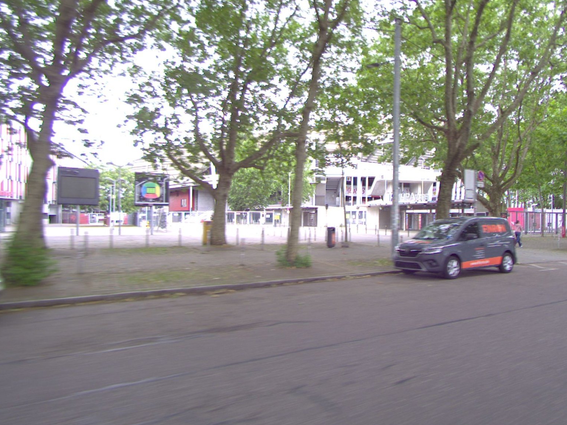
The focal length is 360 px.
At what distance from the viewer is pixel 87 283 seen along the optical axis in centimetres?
905

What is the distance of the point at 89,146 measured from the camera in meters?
16.9

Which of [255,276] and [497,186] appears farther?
[497,186]

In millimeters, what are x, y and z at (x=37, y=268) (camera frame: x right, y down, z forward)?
(-5668, 1264, 8898)

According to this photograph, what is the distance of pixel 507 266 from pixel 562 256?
7453 mm

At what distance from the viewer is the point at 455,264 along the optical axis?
10.1 meters

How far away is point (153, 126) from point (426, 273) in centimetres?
1663

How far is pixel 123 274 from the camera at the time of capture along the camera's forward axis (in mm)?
10115

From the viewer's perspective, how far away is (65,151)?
698 inches

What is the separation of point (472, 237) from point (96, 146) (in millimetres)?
15843

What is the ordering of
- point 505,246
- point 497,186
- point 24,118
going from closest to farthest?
point 505,246
point 24,118
point 497,186

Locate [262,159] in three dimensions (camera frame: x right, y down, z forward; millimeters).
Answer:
(-1215, -3050, 21927)

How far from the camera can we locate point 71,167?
30.2 m

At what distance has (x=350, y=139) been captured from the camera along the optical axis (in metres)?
21.7

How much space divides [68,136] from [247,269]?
12301 mm

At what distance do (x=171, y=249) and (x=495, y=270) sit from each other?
41.6ft

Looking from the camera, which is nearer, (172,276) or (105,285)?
(105,285)

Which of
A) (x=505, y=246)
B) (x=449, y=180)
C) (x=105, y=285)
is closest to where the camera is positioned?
(x=105, y=285)

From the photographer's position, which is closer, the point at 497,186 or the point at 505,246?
the point at 505,246

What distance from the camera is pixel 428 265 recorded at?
9768mm

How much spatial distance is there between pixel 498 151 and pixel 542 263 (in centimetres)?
2539

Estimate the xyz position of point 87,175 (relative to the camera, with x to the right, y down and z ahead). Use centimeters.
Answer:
(-1571, -288, 3070)

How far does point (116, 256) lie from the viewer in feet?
45.9
